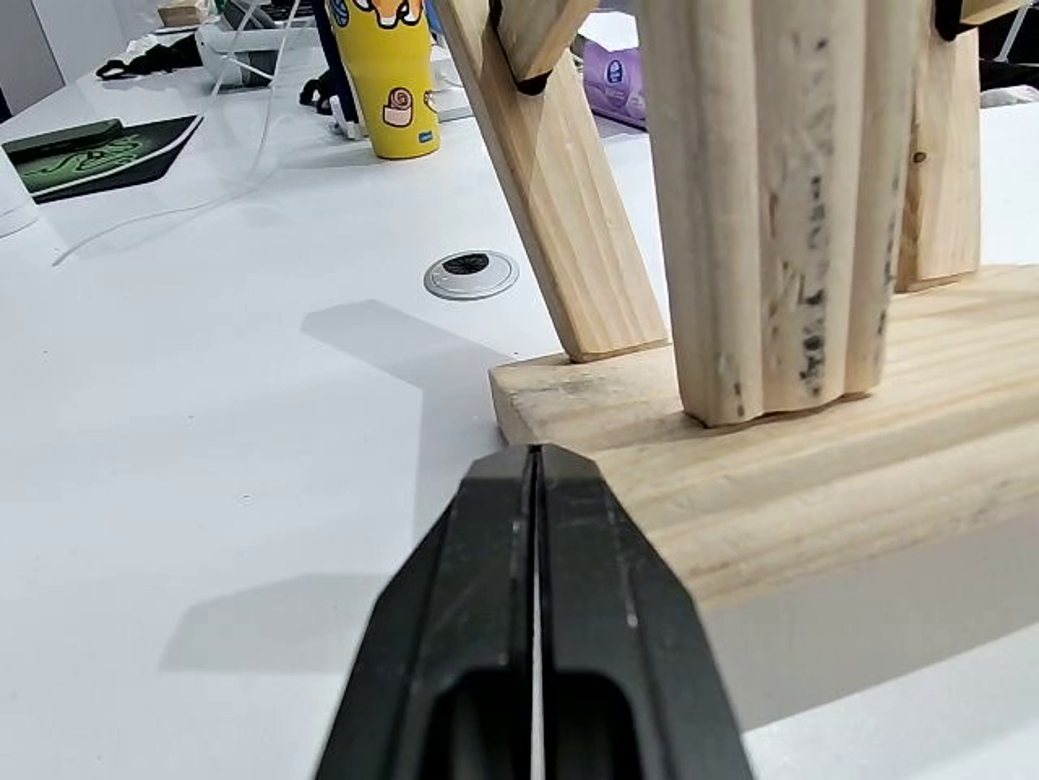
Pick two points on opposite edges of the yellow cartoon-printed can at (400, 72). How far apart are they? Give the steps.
Physical size ≈ 7.2 cm
Opposite edges: (352, 84), (431, 66)
Size in the image = √((431 - 352)² + (84 - 66)²) = 81 px
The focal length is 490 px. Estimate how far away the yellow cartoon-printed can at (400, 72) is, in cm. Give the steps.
Depth = focal length × physical size / size in the image = 490 × 7.2 / 81 = 43.6 cm
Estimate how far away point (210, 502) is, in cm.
18.6
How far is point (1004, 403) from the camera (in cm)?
11.8
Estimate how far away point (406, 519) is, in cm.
17.6
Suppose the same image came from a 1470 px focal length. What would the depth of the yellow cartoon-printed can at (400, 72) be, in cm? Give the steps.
Depth = focal length × physical size / size in the image = 1470 × 7.2 / 81 = 130.7 cm
